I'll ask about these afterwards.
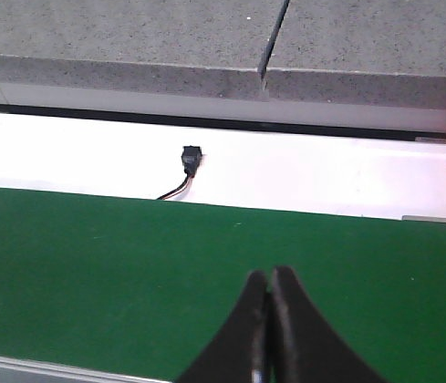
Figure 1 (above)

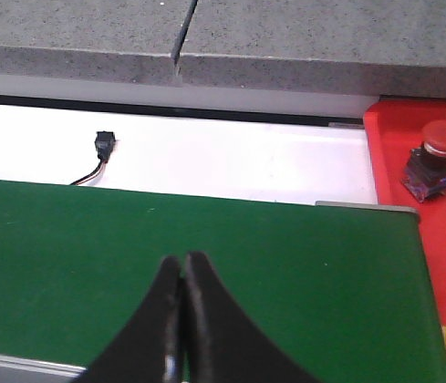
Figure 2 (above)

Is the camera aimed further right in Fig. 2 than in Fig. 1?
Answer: yes
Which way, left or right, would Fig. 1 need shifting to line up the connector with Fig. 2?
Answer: left
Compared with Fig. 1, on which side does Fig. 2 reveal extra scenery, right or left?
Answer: right
